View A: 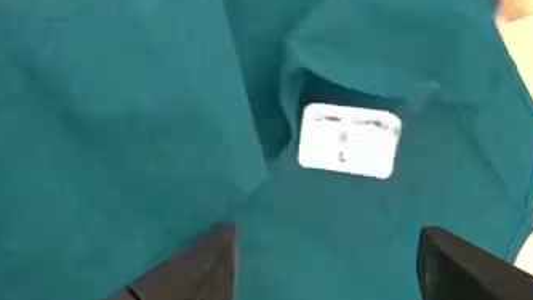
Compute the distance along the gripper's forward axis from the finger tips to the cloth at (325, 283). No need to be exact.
129 millimetres forward.
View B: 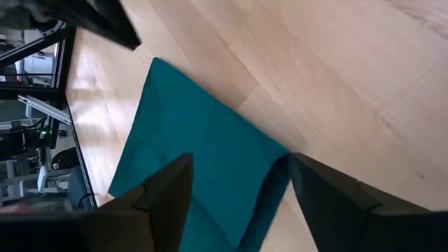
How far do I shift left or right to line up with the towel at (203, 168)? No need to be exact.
Around 31 millimetres left.
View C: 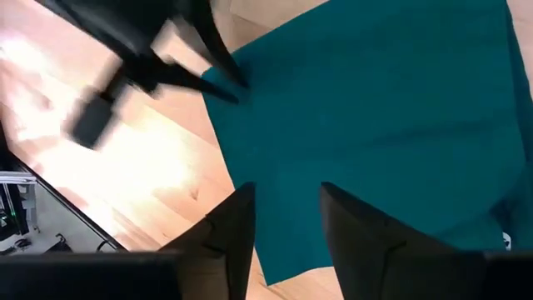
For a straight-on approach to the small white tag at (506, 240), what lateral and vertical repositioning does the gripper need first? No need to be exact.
Approximately 170 millimetres right and 79 millimetres down.
